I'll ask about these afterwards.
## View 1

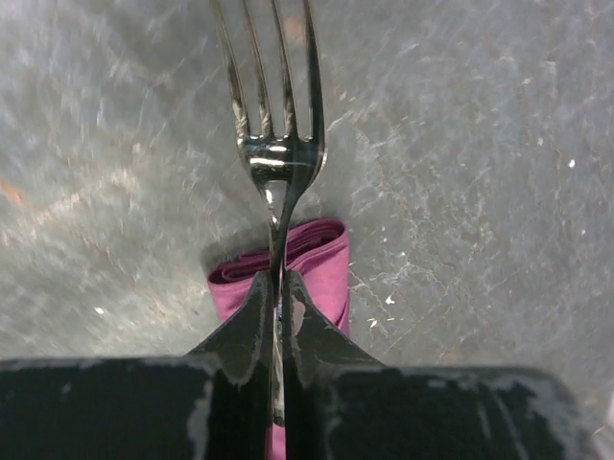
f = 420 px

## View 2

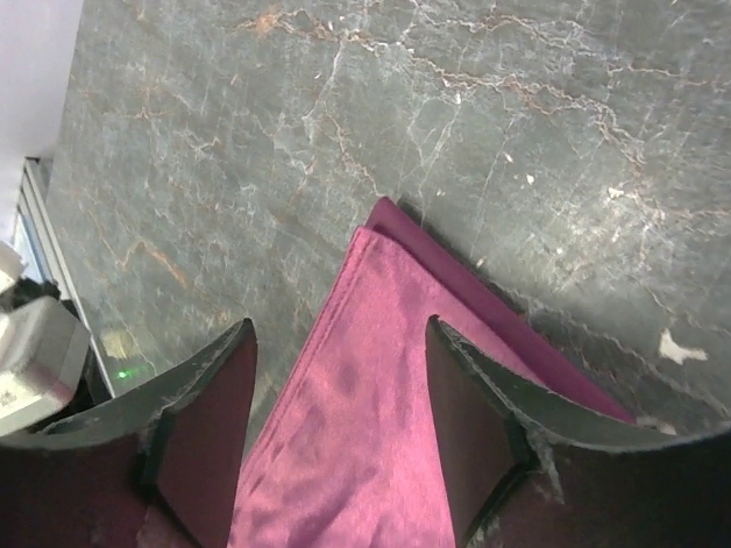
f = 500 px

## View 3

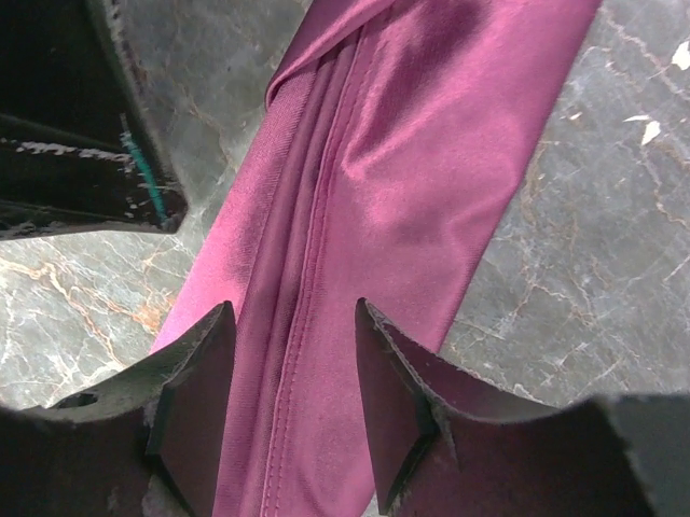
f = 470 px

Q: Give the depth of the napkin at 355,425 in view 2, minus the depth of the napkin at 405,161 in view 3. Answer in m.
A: 0.054 meters
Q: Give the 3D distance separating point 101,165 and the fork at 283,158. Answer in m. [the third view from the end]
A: 0.126 meters
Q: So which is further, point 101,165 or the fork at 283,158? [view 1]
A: point 101,165
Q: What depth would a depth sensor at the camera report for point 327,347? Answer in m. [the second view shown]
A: 0.220 meters
